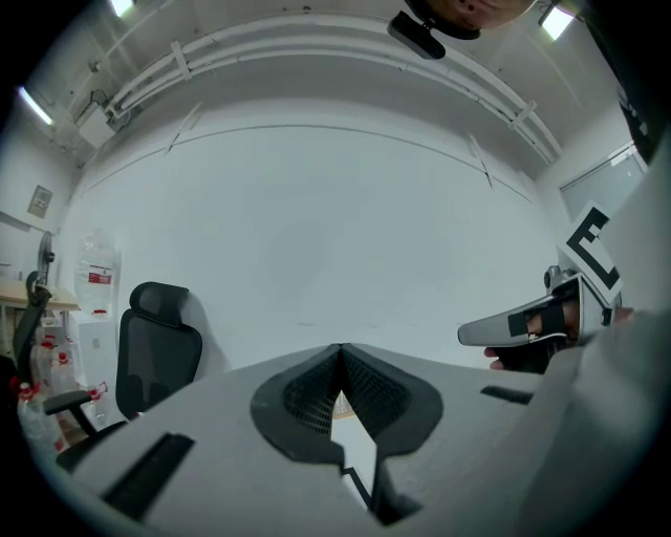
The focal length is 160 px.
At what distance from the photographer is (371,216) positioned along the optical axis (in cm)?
70.8

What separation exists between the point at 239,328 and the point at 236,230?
431 millimetres

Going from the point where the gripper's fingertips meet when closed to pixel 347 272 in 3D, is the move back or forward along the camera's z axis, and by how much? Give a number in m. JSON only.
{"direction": "forward", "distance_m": 0.537}

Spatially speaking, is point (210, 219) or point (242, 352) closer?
point (242, 352)

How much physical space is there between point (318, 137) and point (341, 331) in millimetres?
1049

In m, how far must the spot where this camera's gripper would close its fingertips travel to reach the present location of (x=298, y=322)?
0.53

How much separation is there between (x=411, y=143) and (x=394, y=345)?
1.23m

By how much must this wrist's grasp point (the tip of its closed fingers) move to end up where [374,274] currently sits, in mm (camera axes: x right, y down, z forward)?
(154, -23, 545)

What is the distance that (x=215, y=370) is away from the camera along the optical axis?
51.6 cm

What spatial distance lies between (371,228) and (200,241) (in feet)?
2.66

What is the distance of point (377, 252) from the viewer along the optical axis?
67.5cm

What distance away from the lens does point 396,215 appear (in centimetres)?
72.1

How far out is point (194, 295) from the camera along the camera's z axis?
1.867 ft

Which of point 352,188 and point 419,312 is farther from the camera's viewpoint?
point 352,188

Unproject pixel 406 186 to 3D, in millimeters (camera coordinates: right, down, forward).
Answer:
(379, -440, 765)

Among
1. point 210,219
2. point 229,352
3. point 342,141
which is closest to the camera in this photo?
point 229,352

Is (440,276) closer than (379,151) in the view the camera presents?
Yes

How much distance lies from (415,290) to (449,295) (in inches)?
7.73

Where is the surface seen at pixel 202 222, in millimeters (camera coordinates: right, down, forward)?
(-660, -219, 634)

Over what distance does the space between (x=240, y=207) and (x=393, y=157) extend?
2.907 ft

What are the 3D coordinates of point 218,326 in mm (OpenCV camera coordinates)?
(-497, 252, 557)

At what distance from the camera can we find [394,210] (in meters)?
0.73

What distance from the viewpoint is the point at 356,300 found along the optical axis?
62.8 centimetres

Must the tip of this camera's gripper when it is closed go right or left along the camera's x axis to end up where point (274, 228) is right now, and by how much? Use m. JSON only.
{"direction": "left", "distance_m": 0.280}

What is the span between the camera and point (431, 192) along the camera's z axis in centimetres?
77.6

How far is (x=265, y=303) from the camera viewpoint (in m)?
0.59

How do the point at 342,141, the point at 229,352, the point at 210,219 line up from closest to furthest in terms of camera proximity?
the point at 229,352 < the point at 210,219 < the point at 342,141
